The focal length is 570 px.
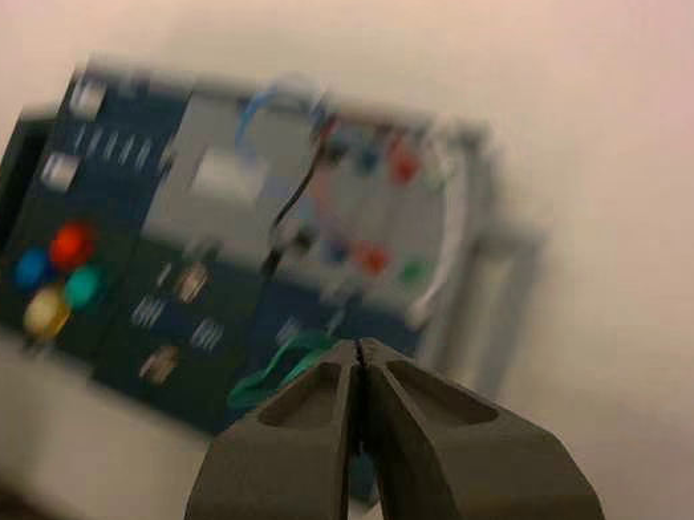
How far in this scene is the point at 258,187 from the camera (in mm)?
355

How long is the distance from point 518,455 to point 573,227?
1.088 feet

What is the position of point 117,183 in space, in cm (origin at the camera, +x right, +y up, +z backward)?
(-16.0, 5.3, -38.6)

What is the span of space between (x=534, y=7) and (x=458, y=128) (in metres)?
0.107

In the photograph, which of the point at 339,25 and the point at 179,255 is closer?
the point at 179,255

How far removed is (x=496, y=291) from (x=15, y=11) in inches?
22.42

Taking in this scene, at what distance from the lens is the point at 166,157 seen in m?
0.379

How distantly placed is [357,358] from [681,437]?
0.986 ft

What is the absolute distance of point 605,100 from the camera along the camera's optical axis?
39.3 cm

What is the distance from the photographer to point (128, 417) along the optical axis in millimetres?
449

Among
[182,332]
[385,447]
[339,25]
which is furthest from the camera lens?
[339,25]

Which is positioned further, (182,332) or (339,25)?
(339,25)

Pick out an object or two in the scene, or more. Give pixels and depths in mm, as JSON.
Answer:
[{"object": "box", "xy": [220, 248], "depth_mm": 353}]

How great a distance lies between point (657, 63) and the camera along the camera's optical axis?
0.389 metres

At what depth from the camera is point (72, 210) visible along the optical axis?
1.286 feet

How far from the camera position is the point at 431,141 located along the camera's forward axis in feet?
1.071

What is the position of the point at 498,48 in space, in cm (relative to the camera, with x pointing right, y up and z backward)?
(11.2, 15.8, -42.3)

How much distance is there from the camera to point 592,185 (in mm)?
383
